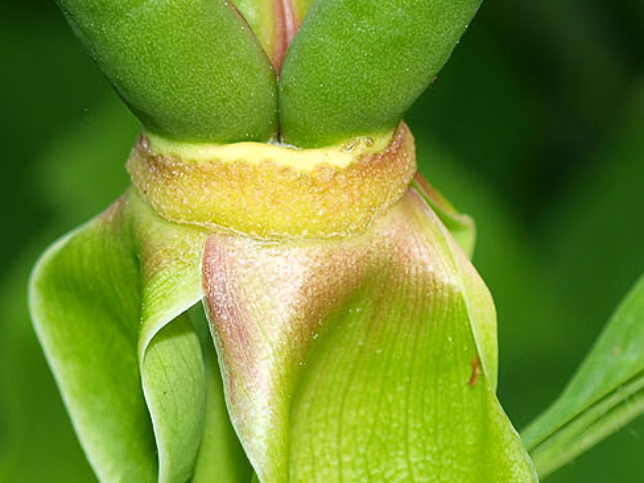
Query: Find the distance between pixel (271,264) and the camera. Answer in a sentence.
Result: The estimated depth of pixel (271,264) from the camera is 178 millimetres.
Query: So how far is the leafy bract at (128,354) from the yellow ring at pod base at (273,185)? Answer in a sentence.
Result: The 3D distance between the leafy bract at (128,354) and the yellow ring at pod base at (273,185) comes to 16 millimetres.
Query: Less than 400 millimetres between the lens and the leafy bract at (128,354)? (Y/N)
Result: Y
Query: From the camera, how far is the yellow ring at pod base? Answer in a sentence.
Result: The depth at the yellow ring at pod base is 178 millimetres.
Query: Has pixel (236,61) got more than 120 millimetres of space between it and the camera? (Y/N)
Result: Y
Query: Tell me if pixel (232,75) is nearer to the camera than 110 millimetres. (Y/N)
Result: N
